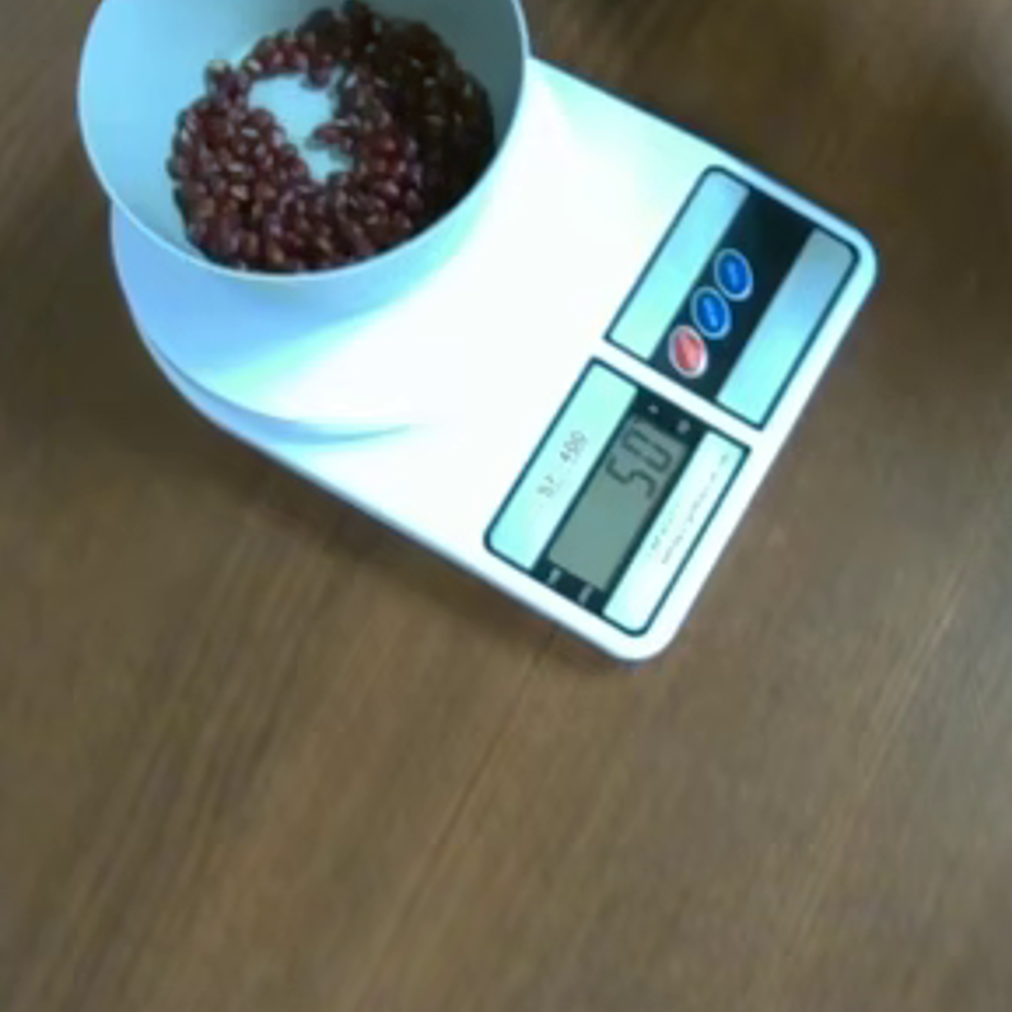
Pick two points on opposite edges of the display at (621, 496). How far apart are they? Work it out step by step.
Actual size ≈ 5.0 cm
Edges: (575, 573), (660, 432)
Apparent size = √((660 - 575)² + (573 - 432)²) = 165 px
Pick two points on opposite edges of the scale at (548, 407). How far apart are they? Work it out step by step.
Actual size ≈ 15.4 cm
Edges: (350, 501), (588, 84)
Apparent size = √((588 - 350)² + (501 - 84)²) = 480 px
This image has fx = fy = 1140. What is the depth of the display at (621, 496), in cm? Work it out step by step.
Depth = focal length × actual size / apparent size = 1140 × 5.0 / 165 = 34.5 cm
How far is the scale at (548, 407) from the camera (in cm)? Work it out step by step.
Depth = focal length × actual size / apparent size = 1140 × 15.4 / 480 = 36.6 cm
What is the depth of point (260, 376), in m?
0.33
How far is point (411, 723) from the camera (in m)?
0.35
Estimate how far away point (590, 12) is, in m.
0.39
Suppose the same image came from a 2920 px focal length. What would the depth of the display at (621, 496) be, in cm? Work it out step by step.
Depth = focal length × actual size / apparent size = 2920 × 5.0 / 165 = 88.5 cm
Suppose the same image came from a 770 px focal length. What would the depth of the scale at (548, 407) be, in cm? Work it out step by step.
Depth = focal length × actual size / apparent size = 770 × 15.4 / 480 = 24.7 cm
